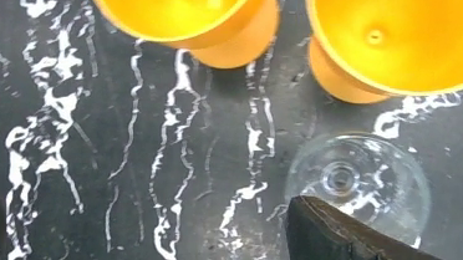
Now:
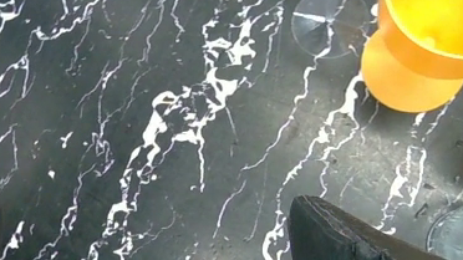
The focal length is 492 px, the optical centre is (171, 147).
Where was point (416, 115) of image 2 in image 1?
[246, 66]
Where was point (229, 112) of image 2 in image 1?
[79, 127]
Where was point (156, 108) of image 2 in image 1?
[11, 148]
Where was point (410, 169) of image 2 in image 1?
[259, 121]
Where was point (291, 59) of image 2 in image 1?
[115, 53]
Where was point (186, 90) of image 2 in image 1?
[31, 120]
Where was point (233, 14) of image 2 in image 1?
[47, 29]
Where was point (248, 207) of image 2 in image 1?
[128, 211]
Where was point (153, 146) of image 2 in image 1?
[23, 185]
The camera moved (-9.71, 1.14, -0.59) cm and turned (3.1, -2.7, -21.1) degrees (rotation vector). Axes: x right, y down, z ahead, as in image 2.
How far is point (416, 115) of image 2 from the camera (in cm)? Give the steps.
Same point in image 1: (246, 66)
Lens distortion: small
Without the rotation = (246, 66) rotated by (-3.1, 2.7, 21.1) degrees = (288, 129)
Disparity in x = 288 - 416 = -128 px
Pixels from centre = 288 - 171 = 117 px
Depth = (focal length × move right - pixels from centre × move ahead) / disparity = (492 × (-9.71) - 117 × (-0.59)) / (-128) = (-4777.32 - (-69.03)) / (-128) = -4708.29 / (-128) = 36.8 cm
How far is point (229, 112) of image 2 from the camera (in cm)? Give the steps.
Same point in image 1: (79, 127)
Lens distortion: small
Without the rotation = (79, 127) rotated by (-3.1, 2.7, 21.1) degrees = (111, 126)
Disparity in x = 111 - 229 = -118 px
Pixels from centre = 111 - 171 = -60 px
Depth = (focal length × move right - pixels from centre × move ahead) / disparity = (492 × (-9.71) - (-60) × (-0.59)) / (-118) = (-4777.32 - 35.4) / (-118) = -4812.72 / (-118) = 40.8 cm
